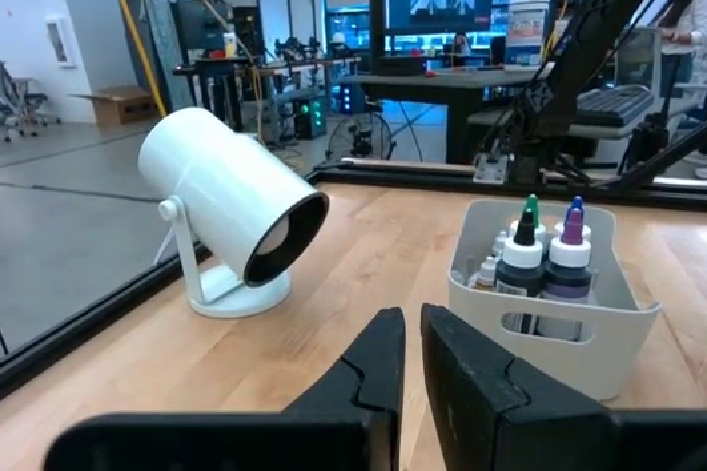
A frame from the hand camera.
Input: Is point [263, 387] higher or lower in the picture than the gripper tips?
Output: lower
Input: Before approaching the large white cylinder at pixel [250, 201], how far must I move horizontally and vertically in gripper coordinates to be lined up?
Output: left by 109 mm and down by 36 mm
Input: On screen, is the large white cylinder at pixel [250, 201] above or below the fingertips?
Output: above
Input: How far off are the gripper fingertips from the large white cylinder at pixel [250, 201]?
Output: 278 mm
